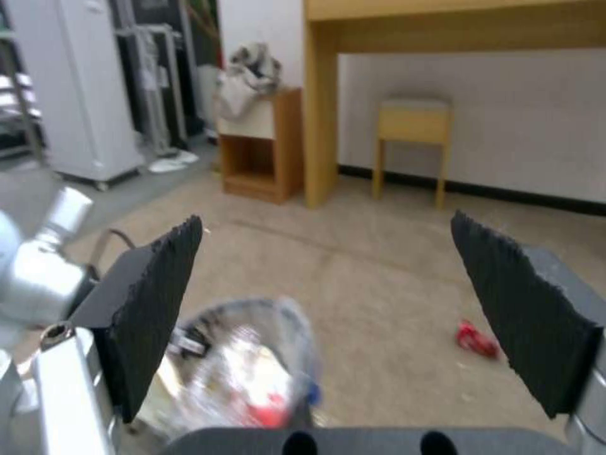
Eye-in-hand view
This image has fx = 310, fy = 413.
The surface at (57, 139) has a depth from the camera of 1.95 m.
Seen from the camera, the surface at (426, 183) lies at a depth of 1.79 m.
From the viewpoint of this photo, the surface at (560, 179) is 1.51 m away.
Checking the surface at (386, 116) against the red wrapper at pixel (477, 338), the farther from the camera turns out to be the surface at (386, 116).
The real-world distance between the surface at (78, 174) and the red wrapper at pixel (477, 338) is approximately 2.31 m.
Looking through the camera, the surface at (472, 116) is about 1.62 m away.
